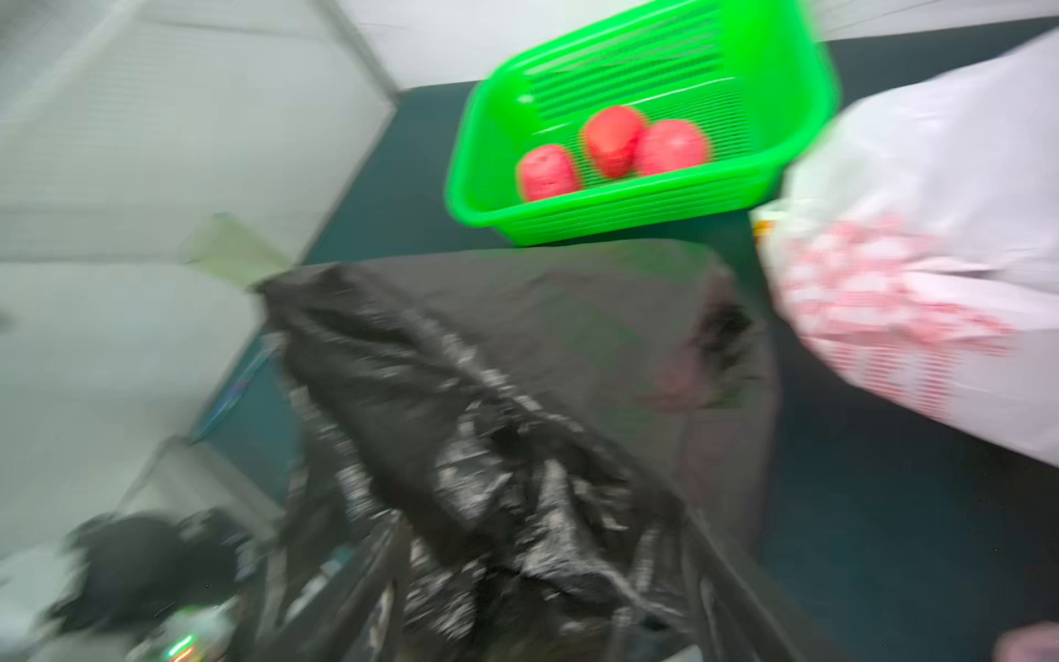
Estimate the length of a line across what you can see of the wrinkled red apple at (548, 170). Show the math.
Physical size ≈ 6.8 cm
Edges: (517, 179), (574, 164)
Apparent size = √((574 − 517)² + (179 − 164)²) = 59 px
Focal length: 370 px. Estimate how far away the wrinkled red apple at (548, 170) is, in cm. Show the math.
Distance from the camera = focal length × physical size ÷ apparent size = 370 × 6.8 ÷ 59 = 42.6 cm
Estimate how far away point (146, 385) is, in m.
0.559
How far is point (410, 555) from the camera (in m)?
0.102
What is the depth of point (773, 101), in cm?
39.2
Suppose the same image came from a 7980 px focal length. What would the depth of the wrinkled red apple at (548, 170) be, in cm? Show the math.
Distance from the camera = focal length × physical size ÷ apparent size = 7980 × 6.8 ÷ 59 = 919.7 cm
